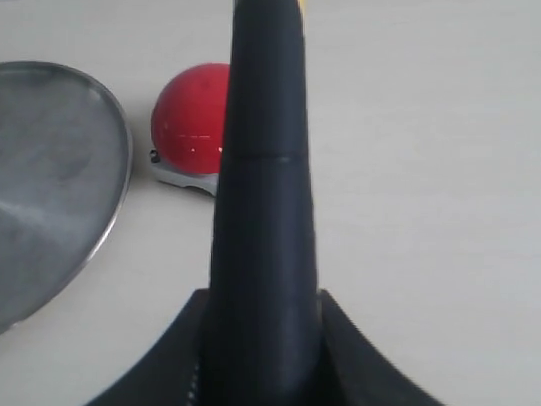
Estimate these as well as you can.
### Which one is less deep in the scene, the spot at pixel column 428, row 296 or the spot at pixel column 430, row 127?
The spot at pixel column 428, row 296 is nearer the lens.

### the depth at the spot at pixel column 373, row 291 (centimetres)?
31.4 cm or so.

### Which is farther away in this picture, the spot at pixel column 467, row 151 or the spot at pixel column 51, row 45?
It would be the spot at pixel column 51, row 45.

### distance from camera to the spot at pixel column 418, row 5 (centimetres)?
Estimated at 43.5 cm.

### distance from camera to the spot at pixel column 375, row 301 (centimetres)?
Approximately 31.1 cm.

